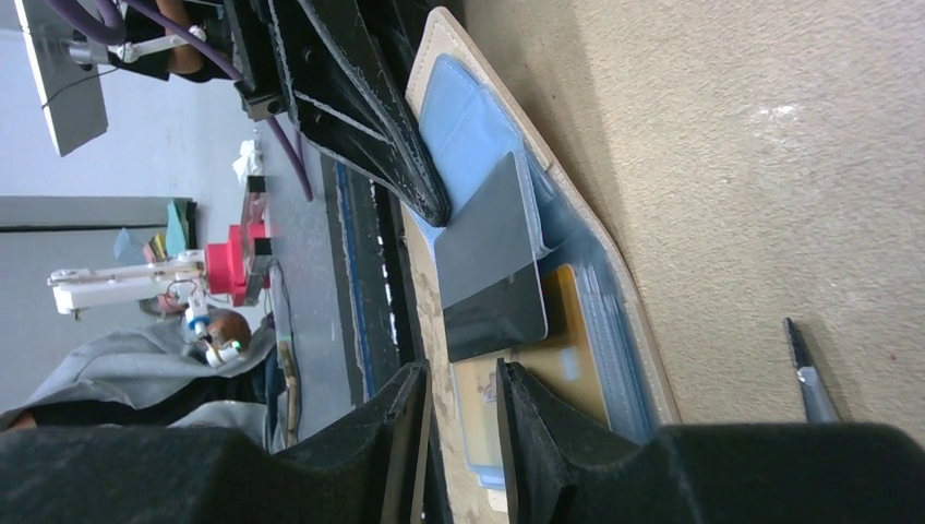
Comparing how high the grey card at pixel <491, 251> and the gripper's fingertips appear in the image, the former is higher.
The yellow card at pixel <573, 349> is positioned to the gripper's right.
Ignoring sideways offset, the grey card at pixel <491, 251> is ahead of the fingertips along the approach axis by 3.2 centimetres.
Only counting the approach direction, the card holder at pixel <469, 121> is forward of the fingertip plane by 5.5 centimetres.
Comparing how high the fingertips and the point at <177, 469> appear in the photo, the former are higher.
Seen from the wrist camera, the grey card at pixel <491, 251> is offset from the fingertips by 0.9 centimetres right.
